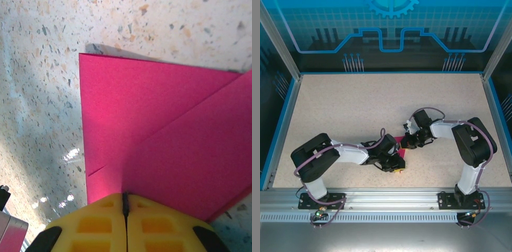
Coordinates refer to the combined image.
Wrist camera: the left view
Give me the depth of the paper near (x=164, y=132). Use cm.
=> I'd estimate 6.6 cm.
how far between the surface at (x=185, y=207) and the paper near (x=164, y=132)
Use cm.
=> 2.7 cm
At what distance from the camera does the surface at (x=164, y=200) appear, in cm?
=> The depth is 7.5 cm.
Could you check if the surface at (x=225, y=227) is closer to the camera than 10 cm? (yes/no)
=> yes
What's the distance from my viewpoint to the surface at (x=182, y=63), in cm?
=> Its depth is about 5.9 cm.
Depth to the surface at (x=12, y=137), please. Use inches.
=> Estimated at 7.1 in.
